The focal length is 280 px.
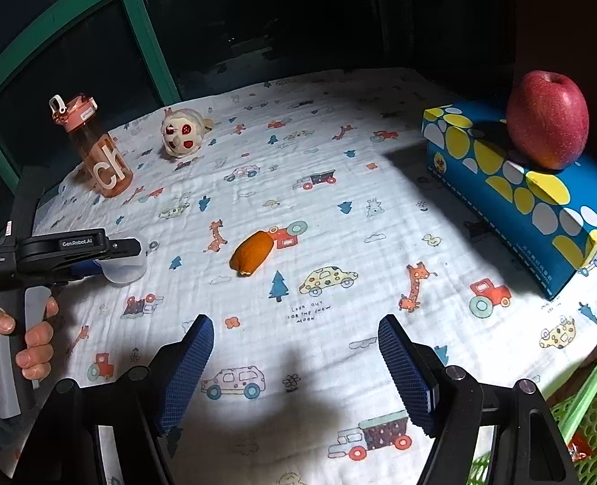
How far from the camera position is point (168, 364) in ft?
0.258

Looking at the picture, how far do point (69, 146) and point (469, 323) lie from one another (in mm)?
928

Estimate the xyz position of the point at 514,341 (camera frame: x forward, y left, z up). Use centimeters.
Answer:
(15.4, -16.7, -7.5)

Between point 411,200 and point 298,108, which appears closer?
point 411,200

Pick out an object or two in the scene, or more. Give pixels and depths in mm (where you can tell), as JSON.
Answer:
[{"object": "cup", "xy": [126, 264], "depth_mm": 266}, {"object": "orange peel", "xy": [253, 252], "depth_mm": 253}, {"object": "plush toy", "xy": [182, 134], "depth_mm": 425}, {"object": "blue tissue box", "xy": [518, 194], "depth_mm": 169}, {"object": "orange bottle", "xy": [101, 159], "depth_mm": 386}, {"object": "red apple", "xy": [547, 120]}]

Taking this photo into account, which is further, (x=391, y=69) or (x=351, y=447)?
(x=391, y=69)

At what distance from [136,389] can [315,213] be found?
0.254 metres

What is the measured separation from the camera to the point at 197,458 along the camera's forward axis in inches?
5.79

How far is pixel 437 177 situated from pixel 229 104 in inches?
20.01

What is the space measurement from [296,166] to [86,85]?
2.015ft

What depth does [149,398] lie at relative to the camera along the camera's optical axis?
0.204 ft

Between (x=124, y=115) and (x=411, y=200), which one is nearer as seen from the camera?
(x=411, y=200)

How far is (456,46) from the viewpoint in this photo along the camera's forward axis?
428mm

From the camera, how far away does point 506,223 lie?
0.200 meters

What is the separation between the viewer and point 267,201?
32.8 centimetres

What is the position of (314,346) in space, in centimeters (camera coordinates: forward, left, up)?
(20.0, -1.2, -7.9)

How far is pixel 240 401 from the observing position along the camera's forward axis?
0.178 metres

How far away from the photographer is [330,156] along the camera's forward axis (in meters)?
0.367
